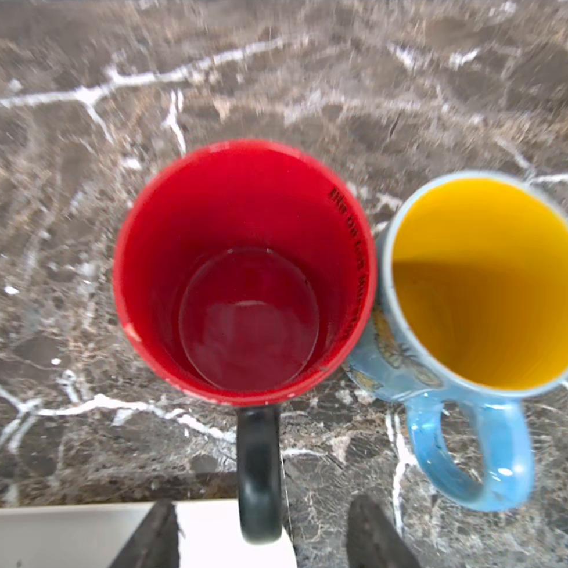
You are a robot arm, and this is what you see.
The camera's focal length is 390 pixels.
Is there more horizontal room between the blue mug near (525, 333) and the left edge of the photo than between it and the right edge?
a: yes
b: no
a
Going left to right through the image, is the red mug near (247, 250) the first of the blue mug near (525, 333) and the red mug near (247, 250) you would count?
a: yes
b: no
a
